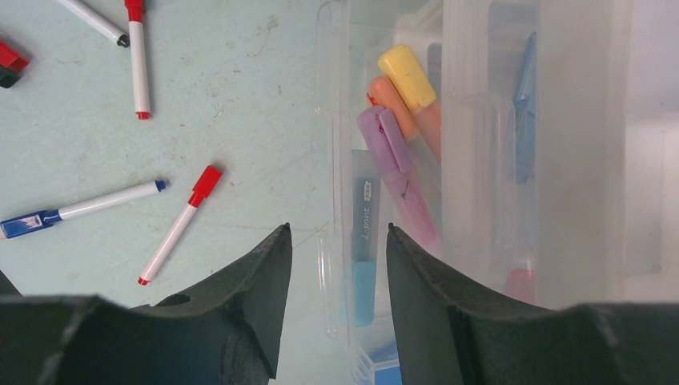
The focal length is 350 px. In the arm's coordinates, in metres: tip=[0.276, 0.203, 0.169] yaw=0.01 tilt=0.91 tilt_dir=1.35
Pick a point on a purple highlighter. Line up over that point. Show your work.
Purple highlighter: pixel (378, 124)
Spot straight below the gripper: (287, 209)
Gap right in the image ≈ 0.042 m
Gap up in the image ≈ 0.058 m
Image right, in the arm's axes = (cos(yaw), sin(yaw)) = (cos(0.01), sin(0.01)) = (1.000, 0.010)
Image up, in the arm's axes = (-sin(yaw), cos(yaw)) = (-0.010, 1.000)
Move = gap right × image right + gap up × image up = 0.042 × (1.000, 0.010) + 0.058 × (-0.010, 1.000) = (0.041, 0.058) m
Target = tip + move = (0.276, 0.203) + (0.041, 0.058) = (0.317, 0.261) m
Length of the move = √(0.041² + 0.058²) = 0.071 m
Lined up before moving (within 0.02 m)? 0.071 ≥ 0.02, so no
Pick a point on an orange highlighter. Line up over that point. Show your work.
Orange highlighter: pixel (399, 66)
Spot straight below the gripper: (287, 209)
Gap right in the image ≈ 0.061 m
Gap up in the image ≈ 0.099 m
Image right, in the arm's axes = (cos(yaw), sin(yaw)) = (cos(0.01), sin(0.01)) = (1.000, 0.010)
Image up, in the arm's axes = (-sin(yaw), cos(yaw)) = (-0.010, 1.000)
Move = gap right × image right + gap up × image up = 0.061 × (1.000, 0.010) + 0.099 × (-0.010, 1.000) = (0.060, 0.100) m
Target = tip + move = (0.276, 0.203) + (0.060, 0.100) = (0.336, 0.303) m
Length of the move = √(0.060² + 0.100²) = 0.117 m
Lined up before moving (within 0.02 m)? 0.117 ≥ 0.02, so no
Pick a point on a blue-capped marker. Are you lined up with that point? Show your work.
Blue-capped marker: pixel (36, 220)
Spot straight below the gripper: (287, 209)
Gap right in the image ≈ -0.178 m
Gap up in the image ≈ -0.003 m
Image right, in the arm's axes = (cos(yaw), sin(yaw)) = (cos(0.01), sin(0.01)) = (1.000, 0.010)
Image up, in the arm's axes = (-sin(yaw), cos(yaw)) = (-0.010, 1.000)
Move = gap right × image right + gap up × image up = -0.178 × (1.000, 0.010) + (-0.003) × (-0.010, 1.000) = (-0.178, -0.005) m
Target = tip + move = (0.276, 0.203) + (-0.178, -0.005) = (0.098, 0.198) m
Length of the move = √((-0.178)² + (-0.005)²) = 0.178 m
Lined up (within 0.02 m)? 0.178 ≥ 0.02, so no
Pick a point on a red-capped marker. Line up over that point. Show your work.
Red-capped marker: pixel (206, 184)
Spot straight below the gripper: (287, 209)
Gap right in the image ≈ -0.065 m
Gap up in the image ≈ 0.023 m
Image right, in the arm's axes = (cos(yaw), sin(yaw)) = (cos(0.01), sin(0.01)) = (1.000, 0.010)
Image up, in the arm's axes = (-sin(yaw), cos(yaw)) = (-0.010, 1.000)
Move = gap right × image right + gap up × image up = -0.065 × (1.000, 0.010) + 0.023 × (-0.010, 1.000) = (-0.065, 0.022) m
Target = tip + move = (0.276, 0.203) + (-0.065, 0.022) = (0.211, 0.225) m
Length of the move = √((-0.065)² + 0.022²) = 0.069 m
Lined up before moving (within 0.02 m)? 0.069 ≥ 0.02, so no
